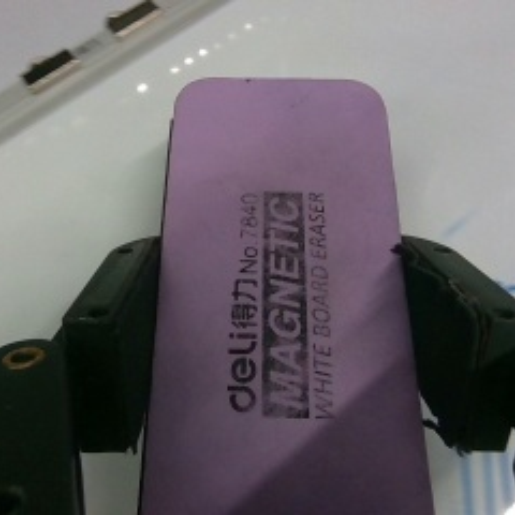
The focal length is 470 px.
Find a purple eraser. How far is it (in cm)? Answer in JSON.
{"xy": [286, 430], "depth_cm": 7.7}
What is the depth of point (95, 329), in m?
0.07
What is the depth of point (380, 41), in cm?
15.3
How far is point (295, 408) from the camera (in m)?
0.08
